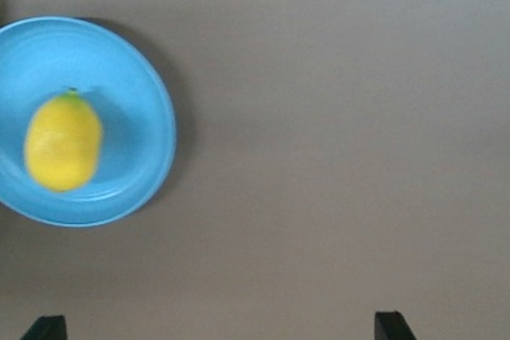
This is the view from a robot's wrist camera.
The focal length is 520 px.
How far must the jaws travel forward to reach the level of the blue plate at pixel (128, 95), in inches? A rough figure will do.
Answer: Approx. 12 inches.
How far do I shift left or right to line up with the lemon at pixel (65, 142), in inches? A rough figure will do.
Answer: Left 6 inches.
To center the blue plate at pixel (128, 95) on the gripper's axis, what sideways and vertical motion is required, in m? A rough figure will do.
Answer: Left 0.10 meters and up 0.06 meters.
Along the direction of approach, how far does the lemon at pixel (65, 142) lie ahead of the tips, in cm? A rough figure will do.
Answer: Approx. 27 centimeters.
